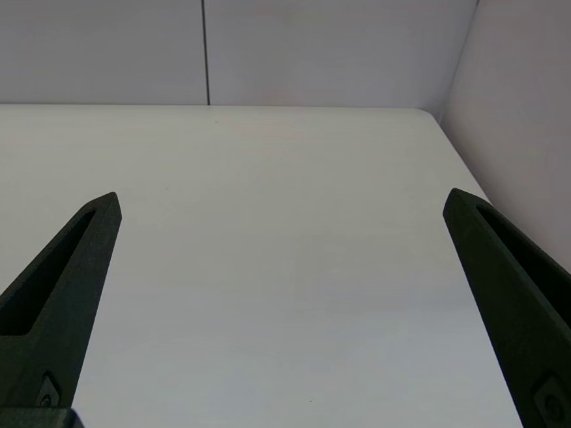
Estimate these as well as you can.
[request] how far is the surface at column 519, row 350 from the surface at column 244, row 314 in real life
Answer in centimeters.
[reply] about 28.2 cm
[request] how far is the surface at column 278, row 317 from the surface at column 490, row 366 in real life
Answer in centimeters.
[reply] about 16.5 cm
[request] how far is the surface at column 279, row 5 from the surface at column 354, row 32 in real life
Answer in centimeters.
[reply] about 11.7 cm
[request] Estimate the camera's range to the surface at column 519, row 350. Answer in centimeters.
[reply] about 9.3 cm
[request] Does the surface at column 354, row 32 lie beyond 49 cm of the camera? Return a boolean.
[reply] true
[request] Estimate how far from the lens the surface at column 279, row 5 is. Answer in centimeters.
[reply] about 60.3 cm
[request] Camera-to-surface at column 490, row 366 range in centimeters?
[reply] about 33.2 cm
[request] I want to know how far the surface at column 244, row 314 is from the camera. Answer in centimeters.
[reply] about 35.6 cm
